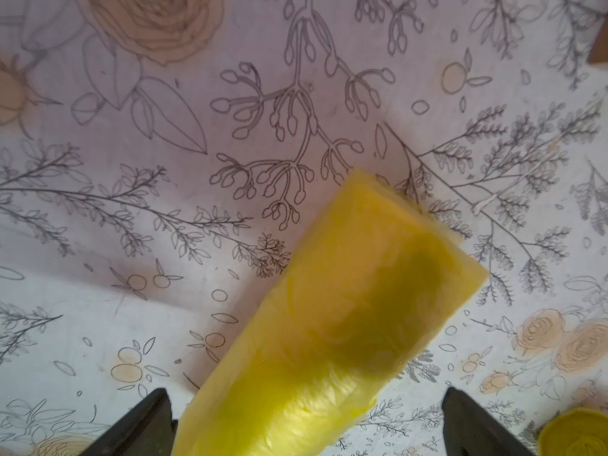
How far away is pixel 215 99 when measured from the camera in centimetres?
9.1

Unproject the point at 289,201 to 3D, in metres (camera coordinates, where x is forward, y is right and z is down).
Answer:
(0.106, -0.005, -0.009)

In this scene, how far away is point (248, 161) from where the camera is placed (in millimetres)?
99

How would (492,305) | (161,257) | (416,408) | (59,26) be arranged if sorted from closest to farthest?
(59,26)
(161,257)
(492,305)
(416,408)

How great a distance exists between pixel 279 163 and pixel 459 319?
0.112m

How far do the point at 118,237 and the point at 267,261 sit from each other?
0.052 m

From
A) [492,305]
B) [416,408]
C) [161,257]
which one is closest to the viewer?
[161,257]

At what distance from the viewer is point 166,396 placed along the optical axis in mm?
85

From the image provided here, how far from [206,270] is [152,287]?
2.2cm

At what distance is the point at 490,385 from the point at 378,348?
132 millimetres

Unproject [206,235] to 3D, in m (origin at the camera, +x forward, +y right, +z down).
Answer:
(0.107, -0.036, 0.003)

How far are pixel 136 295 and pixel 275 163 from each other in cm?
7.2

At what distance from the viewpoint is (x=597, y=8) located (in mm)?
93

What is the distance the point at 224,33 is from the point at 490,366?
0.626ft

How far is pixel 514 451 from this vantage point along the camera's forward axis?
2.61 inches

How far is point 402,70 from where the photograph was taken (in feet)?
0.307

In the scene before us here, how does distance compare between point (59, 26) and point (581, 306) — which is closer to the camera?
point (59, 26)

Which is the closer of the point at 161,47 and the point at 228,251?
the point at 161,47

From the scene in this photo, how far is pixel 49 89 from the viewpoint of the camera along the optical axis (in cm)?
8.5

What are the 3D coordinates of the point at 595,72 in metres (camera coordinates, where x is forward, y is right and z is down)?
(0.101, 0.104, -0.052)

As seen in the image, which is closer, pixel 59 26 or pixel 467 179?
pixel 59 26

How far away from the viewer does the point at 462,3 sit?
88mm

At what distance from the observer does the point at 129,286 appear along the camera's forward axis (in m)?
0.111
